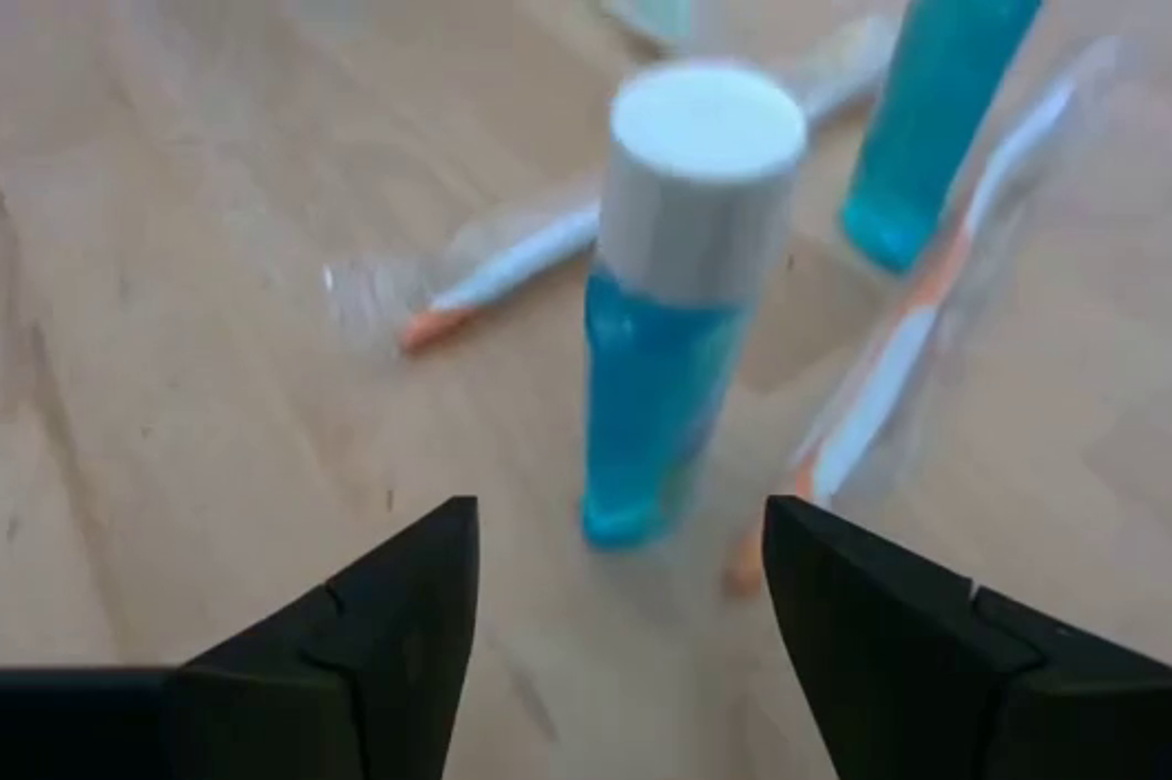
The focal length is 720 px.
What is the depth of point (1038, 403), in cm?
16.4
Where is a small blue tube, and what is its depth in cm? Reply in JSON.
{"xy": [963, 34], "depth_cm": 14.4}
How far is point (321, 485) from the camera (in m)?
0.16
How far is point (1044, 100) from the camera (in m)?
0.23
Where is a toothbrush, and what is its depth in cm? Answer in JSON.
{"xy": [841, 74], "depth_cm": 23.5}
